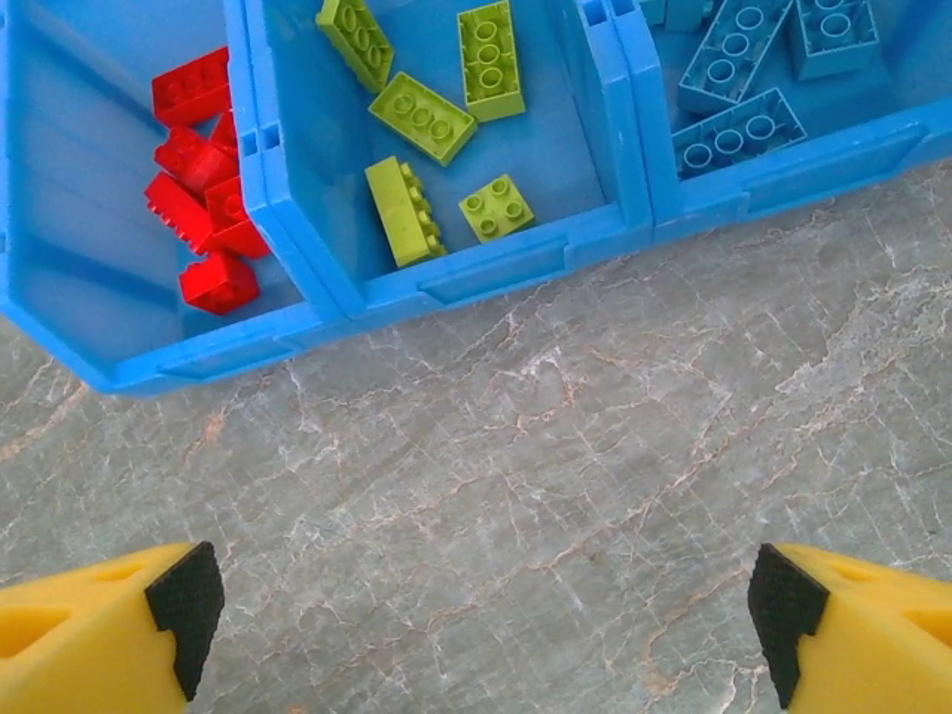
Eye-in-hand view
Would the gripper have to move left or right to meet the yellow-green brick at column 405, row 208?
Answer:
Left.
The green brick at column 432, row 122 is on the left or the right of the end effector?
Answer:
Left.
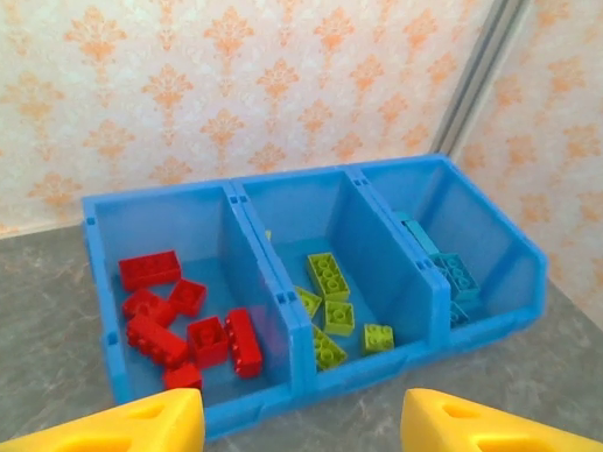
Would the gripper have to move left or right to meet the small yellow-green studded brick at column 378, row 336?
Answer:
Right.
